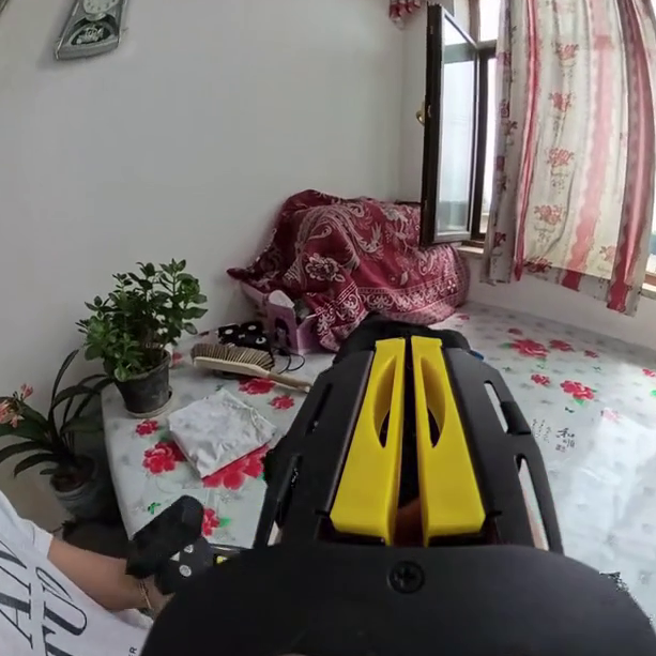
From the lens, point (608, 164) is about 0.99 m away.
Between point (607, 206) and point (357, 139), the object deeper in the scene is point (357, 139).
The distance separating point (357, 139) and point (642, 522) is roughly 2.12 m.
